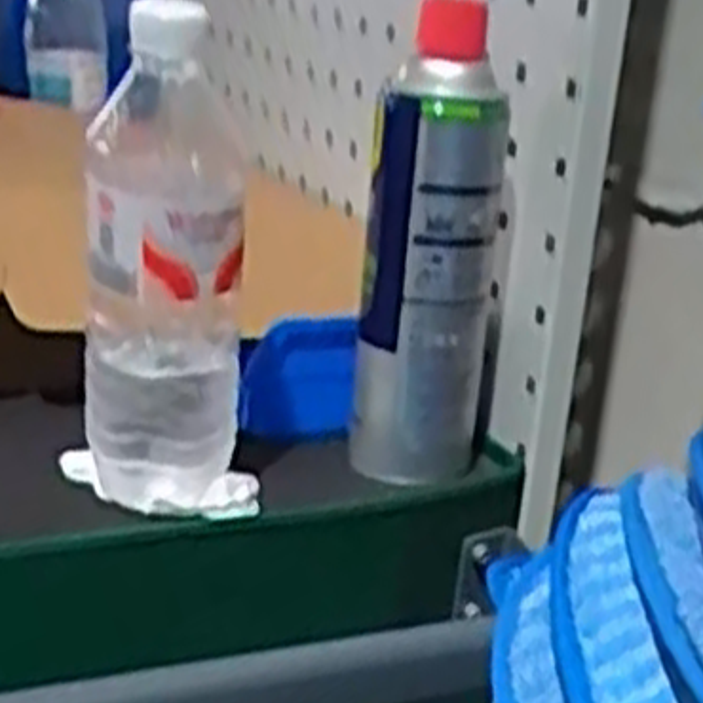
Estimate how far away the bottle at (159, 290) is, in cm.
63.6
